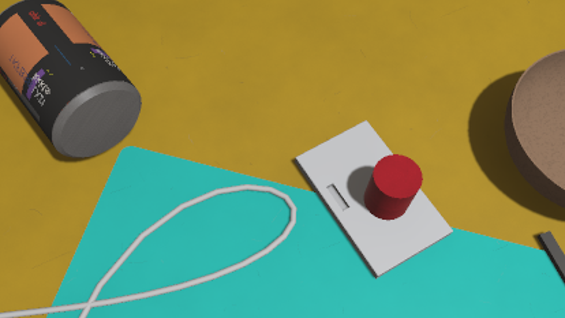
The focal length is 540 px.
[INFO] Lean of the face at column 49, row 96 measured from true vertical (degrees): 58
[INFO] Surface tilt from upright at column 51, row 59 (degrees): 85
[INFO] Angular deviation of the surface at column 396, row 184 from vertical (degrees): 90
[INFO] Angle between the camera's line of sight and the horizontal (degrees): 62
